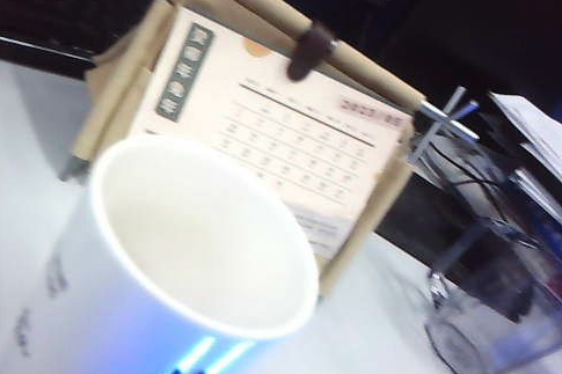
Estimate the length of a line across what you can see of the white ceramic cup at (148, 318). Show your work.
True size ≈ 6.8 cm
Opposite edges: (47, 269), (240, 363)
Size in the image = √((240 − 47)² + (363 − 269)²) = 215 px
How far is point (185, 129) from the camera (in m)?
0.333
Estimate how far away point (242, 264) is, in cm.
20.9
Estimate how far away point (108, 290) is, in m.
0.142
